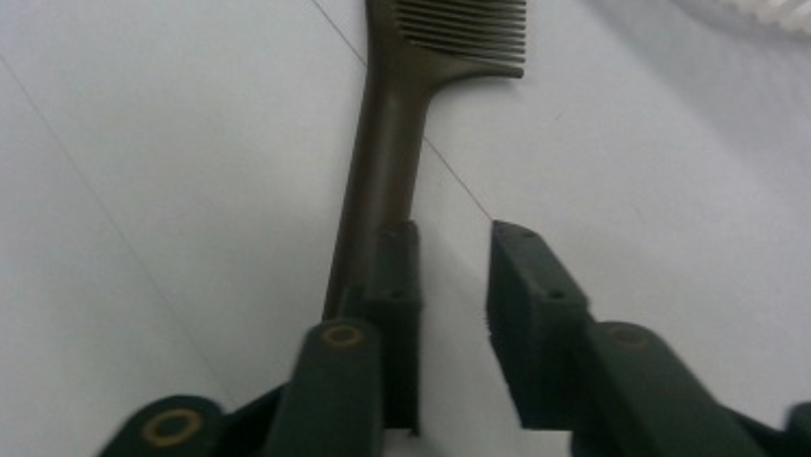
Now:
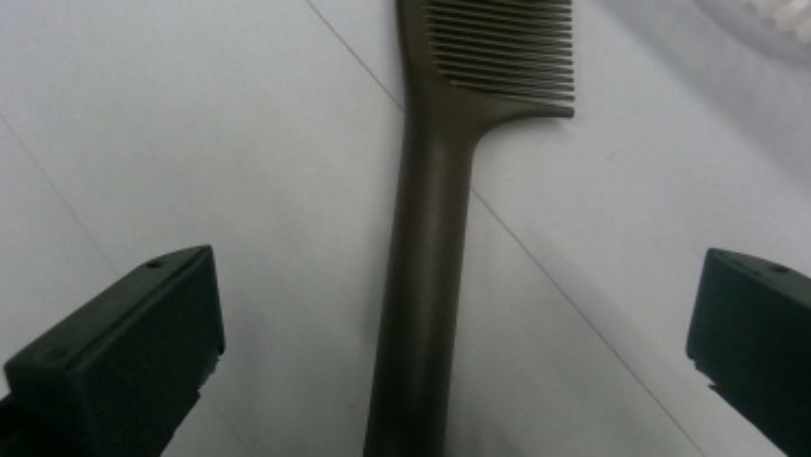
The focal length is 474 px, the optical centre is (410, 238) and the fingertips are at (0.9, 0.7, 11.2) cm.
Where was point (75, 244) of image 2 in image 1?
[68, 182]
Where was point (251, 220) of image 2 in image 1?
[226, 165]
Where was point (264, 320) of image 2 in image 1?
[234, 255]
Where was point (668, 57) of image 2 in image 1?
[619, 27]
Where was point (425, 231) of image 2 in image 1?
[377, 174]
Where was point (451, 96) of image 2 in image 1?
[408, 54]
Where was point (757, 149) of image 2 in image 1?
[698, 115]
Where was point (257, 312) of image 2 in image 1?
[229, 247]
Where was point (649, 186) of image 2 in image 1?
[592, 145]
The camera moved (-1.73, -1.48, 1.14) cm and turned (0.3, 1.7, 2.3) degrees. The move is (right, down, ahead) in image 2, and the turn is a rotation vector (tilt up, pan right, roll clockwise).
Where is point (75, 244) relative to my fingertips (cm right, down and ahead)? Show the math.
Match in image 1: (68, 182)
Lens distortion: small
Corrected for the turn = (68, 182) rotated by (-0.3, -1.7, -2.3) degrees = (44, 198)
Shift in y = 198 - 244 = -46 px
Pixels from centre = 198 - 238 = -40 px
Depth = (focal length * move down - pixels from centre * move ahead) / shift = (474 * (-1.48) - (-40) * 1.14) / (-46) = (-701.52 - (-45.6)) / (-46) = -655.92 / (-46) = 14.3 cm
Right of the camera = (x - centre x) * depth / focal length = (75 - 410) * 14.3 / 474 = -10.1 cm
Down from the camera = (y - centre y) * depth / focal length = (244 - 238) * 14.3 / 474 = 0.2 cm
Offset = (right, down, depth) - fingertips = (-10.1, 0.2, 14.3) - (0.9, 0.7, 11.2) = (-11.0, -0.5, 3.1) cm
Would the fingertips close on that exact spot? no
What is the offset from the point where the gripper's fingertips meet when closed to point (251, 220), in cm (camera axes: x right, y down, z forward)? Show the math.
Match in image 1: (226, 165)
Lens distortion: small
Corrected for the turn = (226, 165) rotated by (-0.3, -1.7, -2.3) degrees = (207, 174)
Shift in y = 174 - 220 = -46 px
Pixels from centre = 174 - 238 = -64 px
Depth = (focal length * move down - pixels from centre * move ahead) / shift = (474 * (-1.48) - (-64) * 1.14) / (-46) = (-701.52 - (-72.96)) / (-46) = -628.56 / (-46) = 13.7 cm
Right of the camera = (x - centre x) * depth / focal length = (251 - 410) * 13.7 / 474 = -4.6 cm
Down from the camera = (y - centre y) * depth / focal length = (220 - 238) * 13.7 / 474 = -0.5 cm
Offset = (right, down, depth) - fingertips = (-4.6, -0.5, 13.7) - (0.9, 0.7, 11.2) = (-5.5, -1.2, 2.5) cm
Would the fingertips close on that exact spot? no
